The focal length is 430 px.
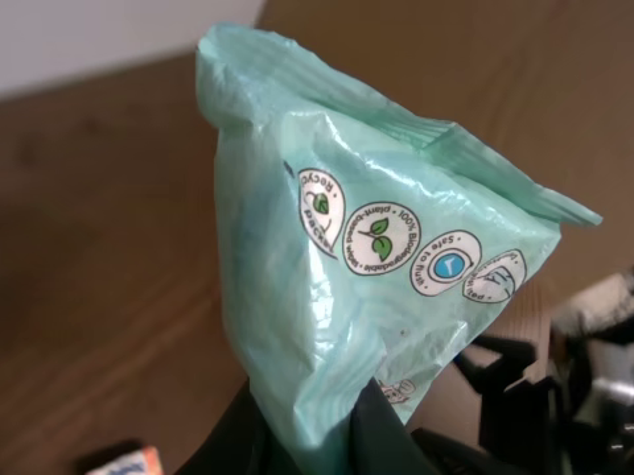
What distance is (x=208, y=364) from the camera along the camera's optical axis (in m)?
0.41

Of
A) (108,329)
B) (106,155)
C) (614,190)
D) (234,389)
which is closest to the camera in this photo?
(108,329)

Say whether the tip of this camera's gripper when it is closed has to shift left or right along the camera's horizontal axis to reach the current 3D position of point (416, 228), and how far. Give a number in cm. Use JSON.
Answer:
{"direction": "right", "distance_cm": 2.6}

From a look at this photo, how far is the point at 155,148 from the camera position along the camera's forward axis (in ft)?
1.75

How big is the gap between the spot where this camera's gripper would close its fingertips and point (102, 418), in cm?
32.0

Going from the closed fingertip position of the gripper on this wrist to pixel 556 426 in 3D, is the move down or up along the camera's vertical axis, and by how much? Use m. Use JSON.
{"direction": "down", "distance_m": 0.098}

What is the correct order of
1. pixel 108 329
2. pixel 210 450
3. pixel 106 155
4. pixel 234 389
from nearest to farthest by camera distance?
pixel 210 450
pixel 108 329
pixel 234 389
pixel 106 155

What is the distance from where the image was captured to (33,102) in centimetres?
47.4

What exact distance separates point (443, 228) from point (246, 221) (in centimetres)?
4.1

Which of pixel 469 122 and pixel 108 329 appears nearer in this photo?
pixel 108 329

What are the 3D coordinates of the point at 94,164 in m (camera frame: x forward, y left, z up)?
(0.472, 0.252, 0.083)

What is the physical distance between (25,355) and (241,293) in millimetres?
349

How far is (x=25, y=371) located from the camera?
0.33 meters

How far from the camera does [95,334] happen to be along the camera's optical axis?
1.228 ft

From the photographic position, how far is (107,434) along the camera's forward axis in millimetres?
337

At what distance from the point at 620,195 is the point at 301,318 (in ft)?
2.73

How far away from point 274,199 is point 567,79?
752 millimetres

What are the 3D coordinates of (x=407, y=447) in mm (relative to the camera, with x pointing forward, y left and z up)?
(61, -13, -30)

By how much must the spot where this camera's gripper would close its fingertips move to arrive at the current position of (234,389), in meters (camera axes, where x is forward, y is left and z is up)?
(0.319, 0.076, -0.115)

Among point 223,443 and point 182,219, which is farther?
point 182,219

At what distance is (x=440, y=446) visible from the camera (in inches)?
10.44

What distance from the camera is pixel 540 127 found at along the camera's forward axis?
0.72 m

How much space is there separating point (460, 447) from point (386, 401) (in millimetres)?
231

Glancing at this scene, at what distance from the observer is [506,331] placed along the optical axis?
0.70m

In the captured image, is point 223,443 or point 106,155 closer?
point 223,443

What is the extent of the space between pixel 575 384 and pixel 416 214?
26.3 cm

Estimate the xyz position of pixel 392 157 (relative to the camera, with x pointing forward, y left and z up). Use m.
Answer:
(0.085, -0.015, 0.016)
